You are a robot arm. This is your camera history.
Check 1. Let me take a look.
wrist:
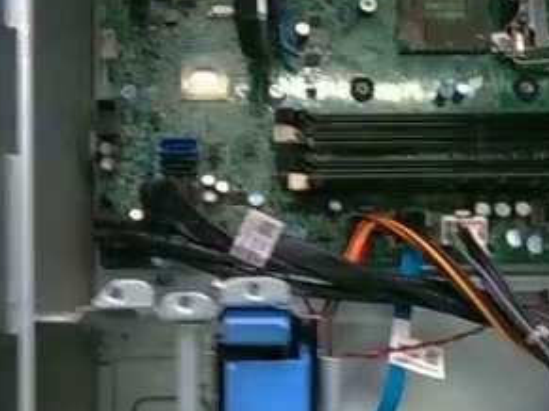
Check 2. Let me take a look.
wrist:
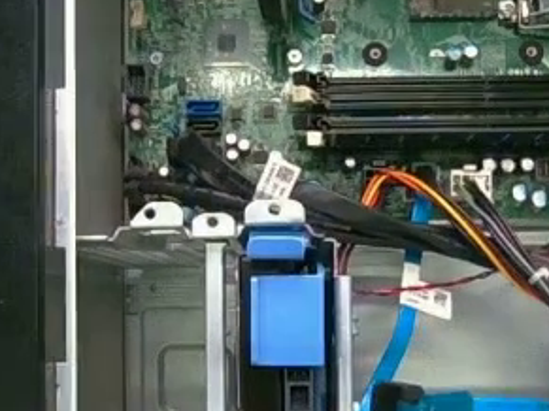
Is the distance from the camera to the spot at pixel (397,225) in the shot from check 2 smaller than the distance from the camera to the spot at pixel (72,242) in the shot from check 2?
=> No
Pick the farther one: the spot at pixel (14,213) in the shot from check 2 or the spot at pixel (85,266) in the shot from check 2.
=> Of the spot at pixel (14,213) in the shot from check 2 and the spot at pixel (85,266) in the shot from check 2, the one farther from the camera is the spot at pixel (85,266) in the shot from check 2.
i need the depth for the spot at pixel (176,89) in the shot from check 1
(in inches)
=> The z-distance from the camera to the spot at pixel (176,89) in the shot from check 1 is 13.8 inches.
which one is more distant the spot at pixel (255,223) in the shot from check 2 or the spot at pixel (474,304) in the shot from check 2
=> Ranking the spot at pixel (255,223) in the shot from check 2 and the spot at pixel (474,304) in the shot from check 2 by depth, the farther comes out as the spot at pixel (474,304) in the shot from check 2.
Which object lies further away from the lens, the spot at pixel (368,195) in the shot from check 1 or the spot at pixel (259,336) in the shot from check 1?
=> Comparing how far the spot at pixel (368,195) in the shot from check 1 and the spot at pixel (259,336) in the shot from check 1 are from the camera, the farther is the spot at pixel (368,195) in the shot from check 1.
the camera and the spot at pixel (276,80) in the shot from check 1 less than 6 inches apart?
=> No
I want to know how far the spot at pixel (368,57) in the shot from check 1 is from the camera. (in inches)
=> The camera is separated from the spot at pixel (368,57) in the shot from check 1 by 13.8 inches.
